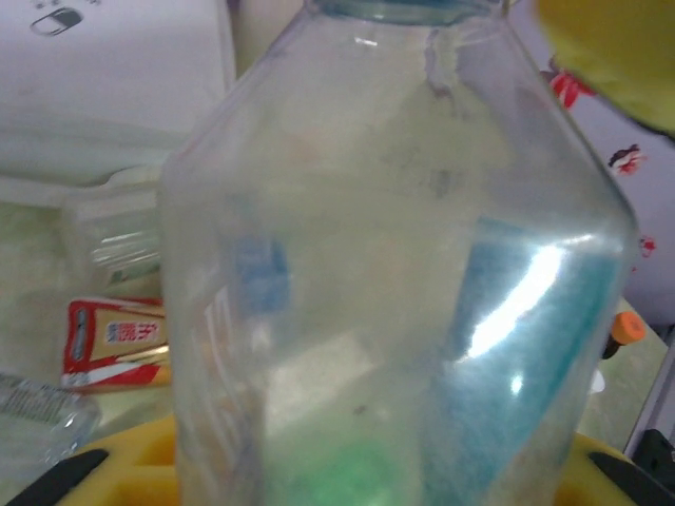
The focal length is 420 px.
Measured from the camera, the spot at pixel [78, 302] is 0.256 metres away.
Measured from the camera, the spot at pixel [66, 199] is 0.288 metres away.
Measured from the camera, the spot at pixel [669, 266] is 0.577 metres away.
Measured from the camera, the red packet near [111, 343] is 0.250 metres away.
Measured from the camera, the spot at pixel [612, 434] is 0.451 metres away.
Measured from the camera, the spot at pixel [101, 324] is 0.253 metres away.
Measured from the camera, the closer of the spot at pixel [670, 363] and the spot at pixel [536, 460] is the spot at pixel [536, 460].
